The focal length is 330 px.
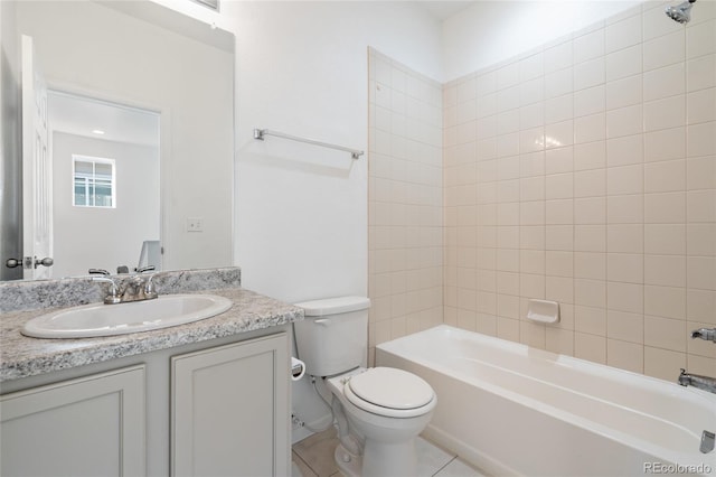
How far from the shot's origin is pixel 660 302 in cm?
162

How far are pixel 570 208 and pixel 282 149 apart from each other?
5.42 feet

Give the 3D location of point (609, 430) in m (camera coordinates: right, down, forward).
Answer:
(0.97, 0.74, 1.26)

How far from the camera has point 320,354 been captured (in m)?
1.60

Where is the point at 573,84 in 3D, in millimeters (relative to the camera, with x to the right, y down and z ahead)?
(1241, -886, 1895)

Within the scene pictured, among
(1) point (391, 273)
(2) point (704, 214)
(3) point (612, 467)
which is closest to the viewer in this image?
(3) point (612, 467)

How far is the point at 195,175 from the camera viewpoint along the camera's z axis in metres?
1.41

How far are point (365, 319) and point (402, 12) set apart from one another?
2035mm

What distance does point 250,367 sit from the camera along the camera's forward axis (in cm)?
99

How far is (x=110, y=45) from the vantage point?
1.20m

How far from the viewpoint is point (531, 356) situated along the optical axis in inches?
78.4

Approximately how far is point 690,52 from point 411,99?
1.41 meters

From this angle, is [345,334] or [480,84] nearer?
[345,334]

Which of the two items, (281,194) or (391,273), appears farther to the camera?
(391,273)

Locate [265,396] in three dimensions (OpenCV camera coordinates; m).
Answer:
(-0.29, 0.49, 1.02)

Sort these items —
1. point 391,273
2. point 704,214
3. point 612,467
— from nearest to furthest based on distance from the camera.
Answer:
point 612,467 → point 704,214 → point 391,273

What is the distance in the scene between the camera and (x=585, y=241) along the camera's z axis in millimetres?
1847

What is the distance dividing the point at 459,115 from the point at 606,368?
1838 millimetres

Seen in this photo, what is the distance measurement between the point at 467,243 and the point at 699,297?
47.4 inches

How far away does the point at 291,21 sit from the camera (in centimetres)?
169

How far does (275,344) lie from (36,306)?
79cm

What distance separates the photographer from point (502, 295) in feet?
7.23

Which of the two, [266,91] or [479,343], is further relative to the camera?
[479,343]
